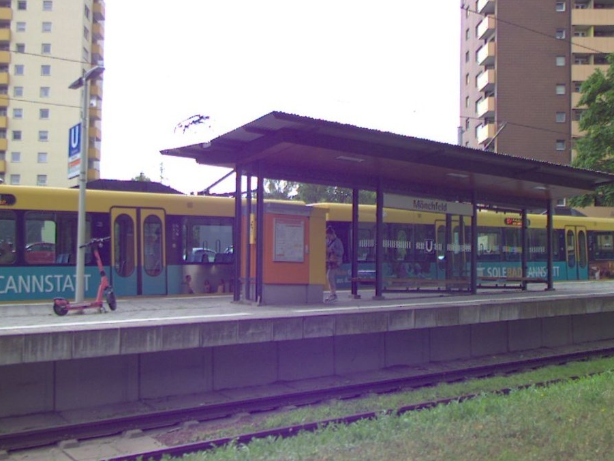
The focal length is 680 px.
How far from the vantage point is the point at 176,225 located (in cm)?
1642

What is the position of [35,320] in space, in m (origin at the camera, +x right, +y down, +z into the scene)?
(-3.81, 1.21, 9.16)

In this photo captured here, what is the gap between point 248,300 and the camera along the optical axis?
1339 centimetres

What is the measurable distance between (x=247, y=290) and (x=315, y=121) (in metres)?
3.71

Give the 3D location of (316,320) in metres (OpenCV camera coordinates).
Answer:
(0.13, 1.32, 10.39)

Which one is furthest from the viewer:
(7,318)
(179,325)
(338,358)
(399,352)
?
(399,352)

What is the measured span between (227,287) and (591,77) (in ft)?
124

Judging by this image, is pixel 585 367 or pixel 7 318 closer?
pixel 7 318

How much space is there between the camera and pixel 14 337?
7.57m

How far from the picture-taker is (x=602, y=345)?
15.4 meters

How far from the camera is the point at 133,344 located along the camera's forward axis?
8.52 metres

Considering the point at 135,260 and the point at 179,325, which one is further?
the point at 135,260

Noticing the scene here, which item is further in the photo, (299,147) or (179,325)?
(299,147)

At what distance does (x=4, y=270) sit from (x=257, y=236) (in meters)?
5.43

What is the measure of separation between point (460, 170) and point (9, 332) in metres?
10.9

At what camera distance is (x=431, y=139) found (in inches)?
541

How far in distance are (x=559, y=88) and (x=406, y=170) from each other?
6122cm

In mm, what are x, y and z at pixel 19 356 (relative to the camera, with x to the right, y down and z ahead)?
(-3352, 1409, 7592)

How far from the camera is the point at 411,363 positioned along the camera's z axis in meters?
12.5

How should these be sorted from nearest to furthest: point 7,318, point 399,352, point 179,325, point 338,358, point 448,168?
point 179,325 < point 7,318 < point 338,358 < point 399,352 < point 448,168

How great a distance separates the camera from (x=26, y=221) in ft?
46.5

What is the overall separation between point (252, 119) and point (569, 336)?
29.2 feet

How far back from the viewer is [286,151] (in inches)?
521
